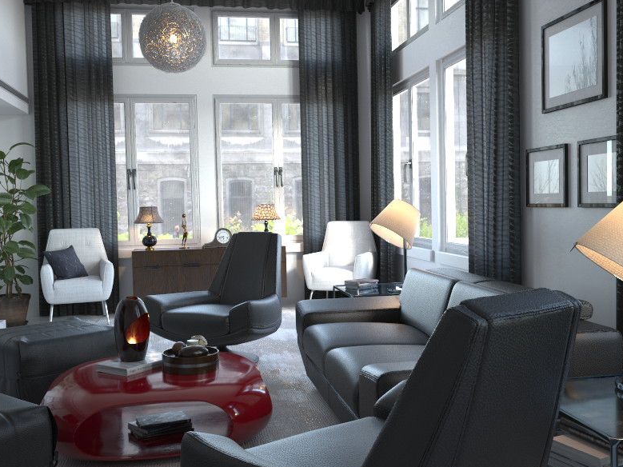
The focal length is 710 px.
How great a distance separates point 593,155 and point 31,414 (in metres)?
2.65

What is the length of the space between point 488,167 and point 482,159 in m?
0.18

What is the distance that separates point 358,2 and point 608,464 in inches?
234

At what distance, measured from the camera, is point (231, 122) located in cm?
701

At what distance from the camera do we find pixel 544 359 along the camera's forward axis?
144 cm

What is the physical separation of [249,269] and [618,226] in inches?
119

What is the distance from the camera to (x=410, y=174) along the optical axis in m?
6.26

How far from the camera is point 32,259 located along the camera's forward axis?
6719 millimetres

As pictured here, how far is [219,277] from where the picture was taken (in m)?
4.86

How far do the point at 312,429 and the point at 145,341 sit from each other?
83 centimetres

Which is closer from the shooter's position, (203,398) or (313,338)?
(203,398)

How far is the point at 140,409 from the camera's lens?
3.47 metres

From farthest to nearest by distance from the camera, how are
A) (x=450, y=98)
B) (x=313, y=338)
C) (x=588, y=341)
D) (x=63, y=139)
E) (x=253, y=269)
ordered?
(x=63, y=139), (x=450, y=98), (x=253, y=269), (x=313, y=338), (x=588, y=341)

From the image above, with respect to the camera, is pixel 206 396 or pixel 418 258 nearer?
pixel 206 396

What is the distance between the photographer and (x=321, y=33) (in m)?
7.00

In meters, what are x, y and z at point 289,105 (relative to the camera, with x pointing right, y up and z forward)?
(-0.22, 1.29, 7.10)

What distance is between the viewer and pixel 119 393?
2764 millimetres

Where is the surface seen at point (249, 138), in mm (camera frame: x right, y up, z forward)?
(-619, 941, 7044)

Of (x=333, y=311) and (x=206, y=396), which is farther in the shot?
(x=333, y=311)

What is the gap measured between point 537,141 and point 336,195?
10.9 ft

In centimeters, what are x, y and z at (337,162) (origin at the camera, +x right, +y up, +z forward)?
(26, 70, 703)

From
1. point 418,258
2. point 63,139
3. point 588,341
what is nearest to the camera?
point 588,341

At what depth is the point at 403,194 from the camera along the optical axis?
6.58 metres
